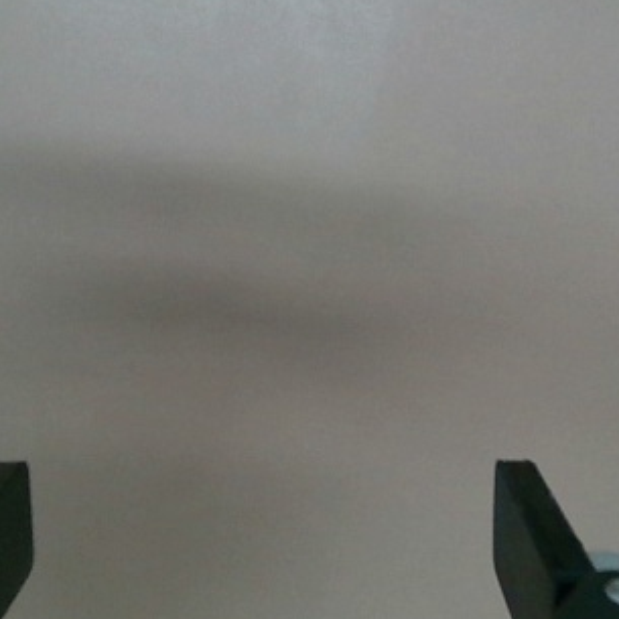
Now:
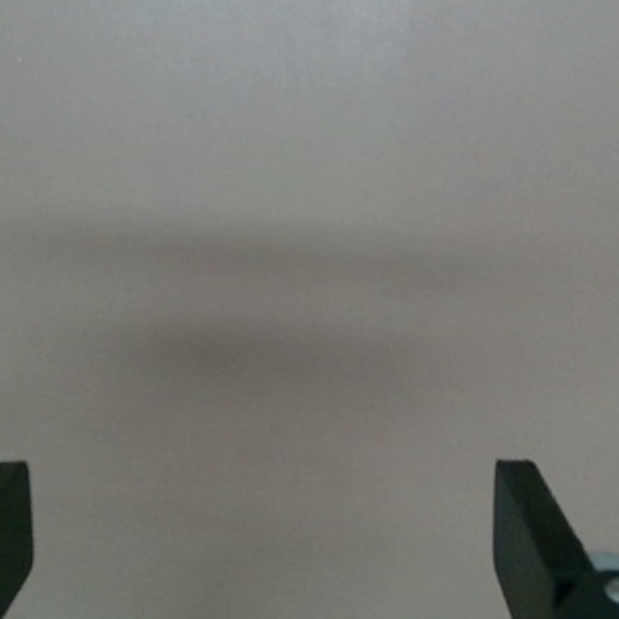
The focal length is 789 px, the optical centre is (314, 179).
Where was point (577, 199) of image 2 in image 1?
[538, 295]
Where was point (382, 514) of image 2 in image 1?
[312, 611]
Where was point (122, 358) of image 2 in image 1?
[40, 442]
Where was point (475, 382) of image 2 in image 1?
[419, 479]
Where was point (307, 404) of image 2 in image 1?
[239, 497]
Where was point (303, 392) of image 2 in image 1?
[236, 484]
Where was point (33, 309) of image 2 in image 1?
out of view
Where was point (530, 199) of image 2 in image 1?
[489, 293]
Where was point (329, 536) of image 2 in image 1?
out of view
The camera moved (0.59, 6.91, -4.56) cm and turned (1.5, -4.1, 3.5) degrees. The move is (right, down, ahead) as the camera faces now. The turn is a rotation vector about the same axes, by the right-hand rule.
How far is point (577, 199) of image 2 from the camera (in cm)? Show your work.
Same point in image 1: (538, 295)
Lens distortion: small
With the camera's turn undone = (538, 295) rotated by (-1.5, 4.1, -3.5) degrees = (609, 303)
Disparity in y = 303 - 199 = 104 px
Pixels from centre = 303 - 179 = 124 px
Depth = (focal length * move down - pixels from centre * move ahead) / disparity = (789 * 6.91 - 124 * (-4.56)) / 104 = (5451.99 - (-565.44)) / 104 = 6017.43 / 104 = 57.9 cm
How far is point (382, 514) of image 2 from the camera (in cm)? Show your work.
Same point in image 1: (312, 611)
Lens distortion: small
With the camera's turn undone = (312, 611) rotated by (-1.5, 4.1, -3.5) degrees = (396, 637)
Disparity in y = 637 - 514 = 123 px
Pixels from centre = 637 - 179 = 458 px
Depth = (focal length * move down - pixels from centre * move ahead) / disparity = (789 * 6.91 - 458 * (-4.56)) / 123 = (5451.99 - (-2088.48)) / 123 = 7540.47 / 123 = 61.3 cm
